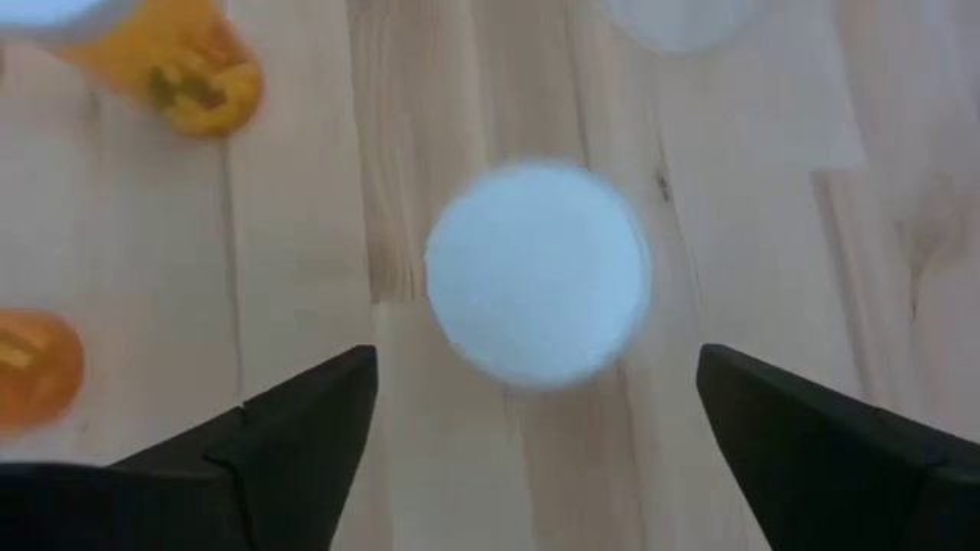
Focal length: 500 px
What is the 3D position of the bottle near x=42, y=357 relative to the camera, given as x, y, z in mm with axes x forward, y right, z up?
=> (150, -137, -24)
